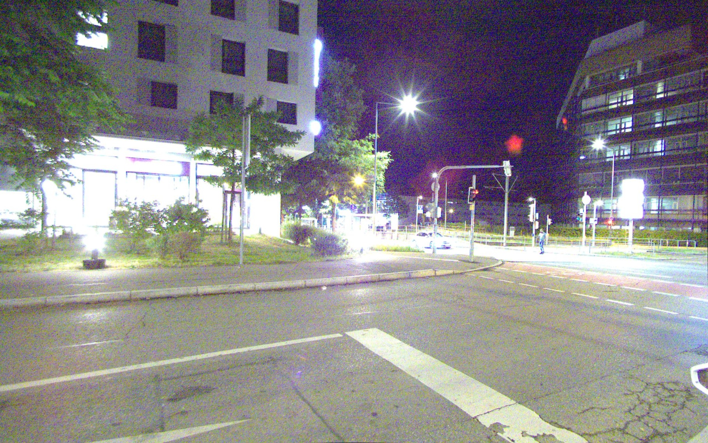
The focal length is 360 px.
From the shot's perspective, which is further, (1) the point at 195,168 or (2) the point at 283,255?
(1) the point at 195,168

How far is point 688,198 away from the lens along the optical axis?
1831 inches

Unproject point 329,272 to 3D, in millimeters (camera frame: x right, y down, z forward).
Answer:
(-655, 1124, 8788)

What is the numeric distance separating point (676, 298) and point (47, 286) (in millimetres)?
11971

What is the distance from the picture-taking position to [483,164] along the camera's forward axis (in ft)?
78.3

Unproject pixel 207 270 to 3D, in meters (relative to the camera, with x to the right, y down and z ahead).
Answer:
(-3.34, 1.00, 8.15)

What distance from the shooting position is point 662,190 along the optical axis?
49365 millimetres

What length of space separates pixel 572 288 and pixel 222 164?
38.8 feet

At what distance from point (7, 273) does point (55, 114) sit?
18.3 feet

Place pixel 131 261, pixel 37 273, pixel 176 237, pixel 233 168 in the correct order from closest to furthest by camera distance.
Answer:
pixel 37 273, pixel 131 261, pixel 176 237, pixel 233 168

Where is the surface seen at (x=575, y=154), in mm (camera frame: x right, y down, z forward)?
(35511, -10825, 58880)

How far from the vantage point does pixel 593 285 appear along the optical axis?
9.08m

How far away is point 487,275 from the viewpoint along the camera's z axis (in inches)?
405

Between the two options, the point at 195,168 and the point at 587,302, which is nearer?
the point at 587,302

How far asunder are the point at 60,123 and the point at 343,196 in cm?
2241

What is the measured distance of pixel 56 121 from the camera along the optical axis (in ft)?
31.3

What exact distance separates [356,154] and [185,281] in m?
23.2

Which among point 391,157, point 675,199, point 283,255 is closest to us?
point 283,255

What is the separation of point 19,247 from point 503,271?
13.3 meters

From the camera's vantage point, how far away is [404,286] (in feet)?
26.3

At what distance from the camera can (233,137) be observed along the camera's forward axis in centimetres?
1456

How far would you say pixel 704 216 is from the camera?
45.1m

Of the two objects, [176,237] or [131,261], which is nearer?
[131,261]
